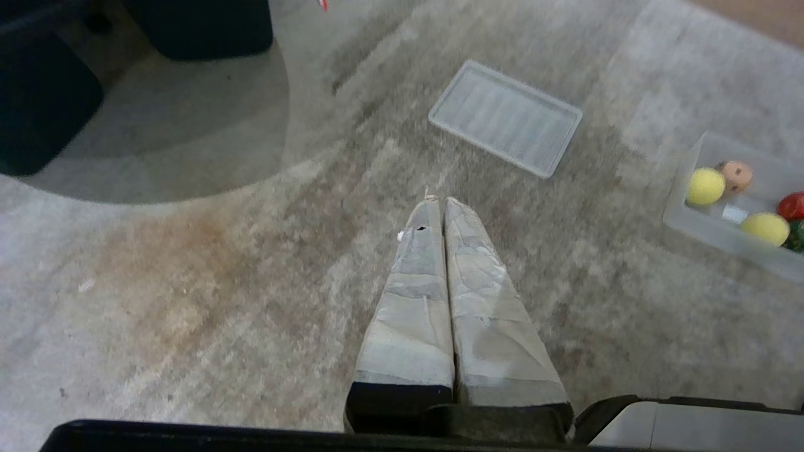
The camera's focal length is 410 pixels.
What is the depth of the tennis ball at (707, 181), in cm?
72.3
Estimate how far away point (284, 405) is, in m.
0.62
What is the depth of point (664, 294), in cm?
68.5
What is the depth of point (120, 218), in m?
0.73
